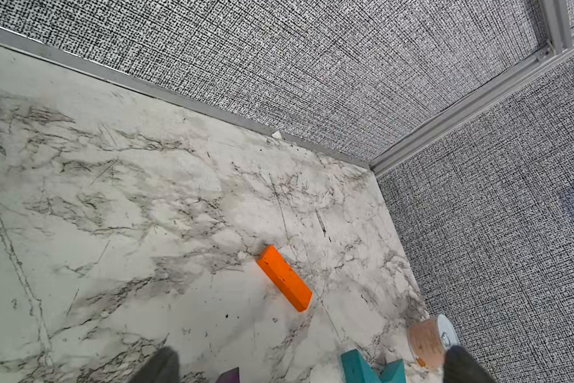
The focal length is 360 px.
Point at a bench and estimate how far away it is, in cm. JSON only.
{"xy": [3, 223], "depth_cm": 27.7}
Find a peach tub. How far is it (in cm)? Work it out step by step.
Location: (426, 342)
Opposite edges: (412, 351), (455, 332)
Apparent span = sqrt((455 - 412)**2 + (351 - 332)**2) = 47 px
Real span ~ 7.9 cm
Depth = focal length * real span / apparent span = 360 * 7.9 / 47 = 60.5 cm
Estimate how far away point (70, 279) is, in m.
0.293
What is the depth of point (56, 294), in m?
0.281
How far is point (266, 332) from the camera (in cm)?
41.7
